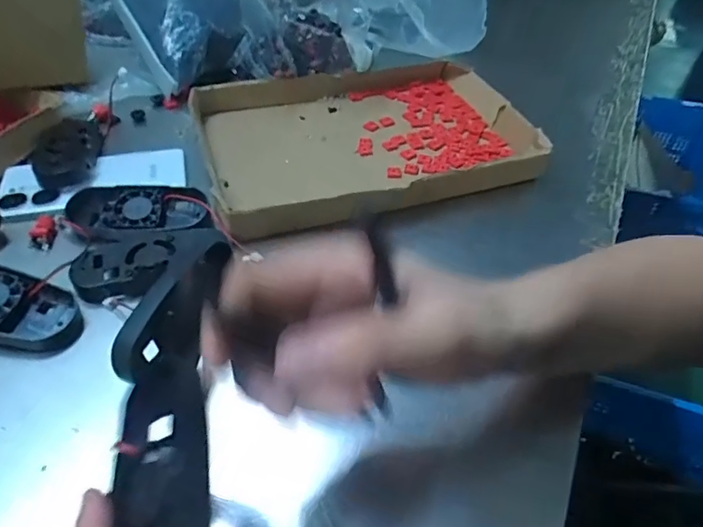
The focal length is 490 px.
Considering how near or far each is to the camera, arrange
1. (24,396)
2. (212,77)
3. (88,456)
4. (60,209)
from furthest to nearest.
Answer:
1. (212,77)
2. (60,209)
3. (24,396)
4. (88,456)

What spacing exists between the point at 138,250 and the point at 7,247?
5.08 inches

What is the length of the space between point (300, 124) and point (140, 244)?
0.23 m

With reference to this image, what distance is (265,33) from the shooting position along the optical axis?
0.55 metres

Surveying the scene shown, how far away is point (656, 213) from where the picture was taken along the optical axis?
4.493ft

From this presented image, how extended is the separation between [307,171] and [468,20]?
0.45 meters

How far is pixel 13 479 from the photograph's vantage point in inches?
10.89

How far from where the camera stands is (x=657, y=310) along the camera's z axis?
0.998 feet

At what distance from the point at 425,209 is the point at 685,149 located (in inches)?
72.36

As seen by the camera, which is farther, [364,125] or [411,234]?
[364,125]

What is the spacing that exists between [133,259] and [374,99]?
344 millimetres

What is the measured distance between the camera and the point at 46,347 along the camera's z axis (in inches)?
13.20

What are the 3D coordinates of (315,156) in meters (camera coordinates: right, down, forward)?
(-0.037, -0.109, 0.507)

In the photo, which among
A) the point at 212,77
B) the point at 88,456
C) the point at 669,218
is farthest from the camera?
the point at 669,218

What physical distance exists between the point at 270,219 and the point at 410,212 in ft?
0.44

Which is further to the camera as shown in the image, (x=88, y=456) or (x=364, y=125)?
(x=364, y=125)

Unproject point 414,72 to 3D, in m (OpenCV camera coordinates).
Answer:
(0.077, -0.233, 0.608)

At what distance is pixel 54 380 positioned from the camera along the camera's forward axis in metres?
0.32

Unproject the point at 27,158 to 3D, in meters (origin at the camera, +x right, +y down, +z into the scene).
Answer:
(-0.307, -0.100, 0.468)

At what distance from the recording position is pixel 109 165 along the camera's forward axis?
474 millimetres

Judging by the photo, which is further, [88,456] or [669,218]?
[669,218]

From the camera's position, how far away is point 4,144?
0.48 m

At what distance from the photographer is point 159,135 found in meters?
0.54
